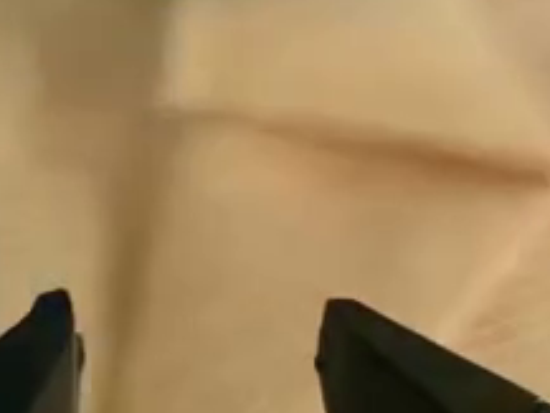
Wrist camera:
how far between the towel at (406, 46) and point (257, 406)
Report lengths in millimetres. Reply in plain English.
Roughly 94 mm.
What's the straight distance from point (424, 31) over to point (234, 127), in millimetres? Reply in plain English.
About 53 mm apart.
How much distance separates the camera from the towel at (406, 46), in millimetres? Reply in plain English.
Roughly 210 mm from the viewpoint.
distance from camera to point (122, 203), in millimetres? Reply in plain English.
It's about 194 mm away.
Which one is more in the foreground, point (424, 31) or point (257, 406)? Reply in plain English.
It's point (257, 406).
Guess how far point (234, 127) is from the lens. Report lengths in millimetres. Reply in plain English.
Depth: 201 mm.
For the log: distance between point (122, 203) and point (158, 206), in millimetres? Reply in plain English.
About 9 mm apart.
